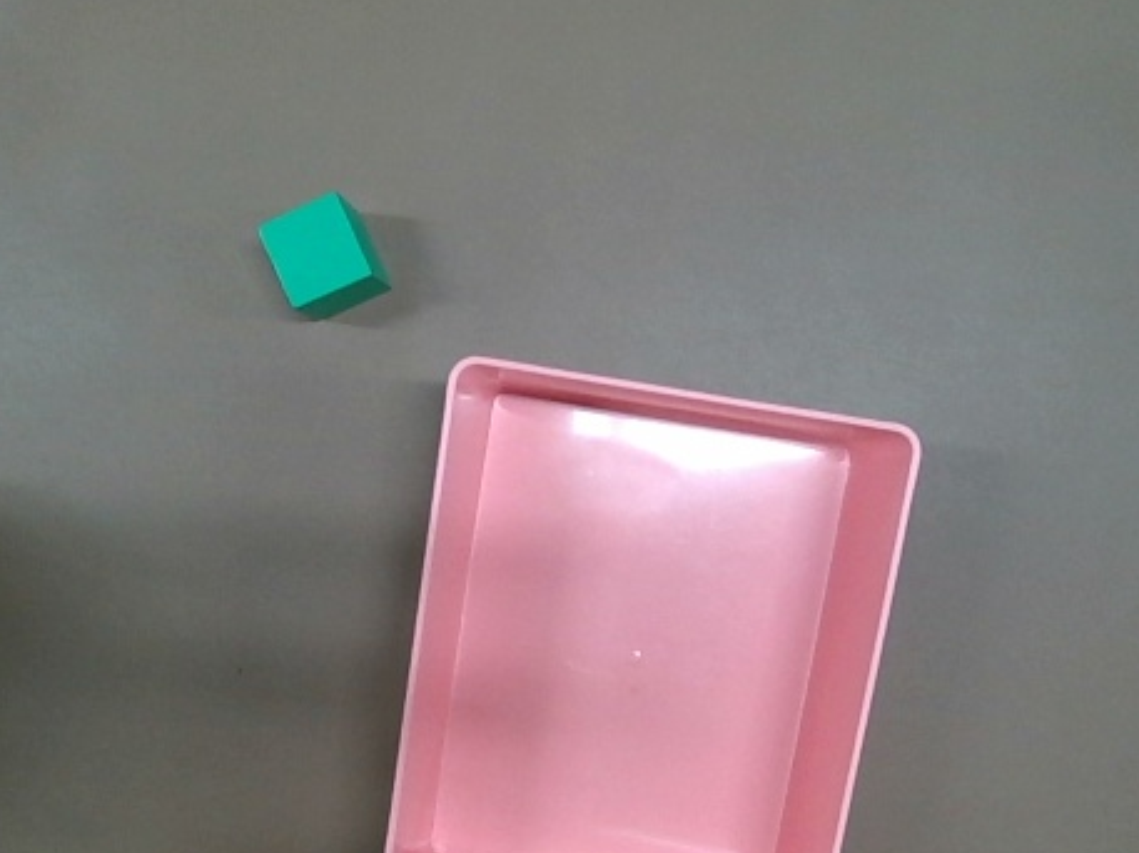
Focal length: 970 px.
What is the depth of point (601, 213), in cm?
57.3
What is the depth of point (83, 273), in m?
0.584
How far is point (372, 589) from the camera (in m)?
0.604
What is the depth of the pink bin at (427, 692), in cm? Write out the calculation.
Physical size: about 24.5 cm
Opposite edges: (412, 648), (865, 722)
Size in pixels = sqrt((865 - 412)^2 + (722 - 648)^2) = 459 px
Distance from the camera = focal length * physical size / size in pixels = 970 * 24.5 / 459 = 51.8 cm
